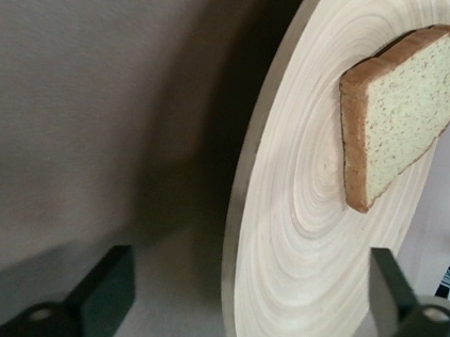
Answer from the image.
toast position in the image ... [402, 112]
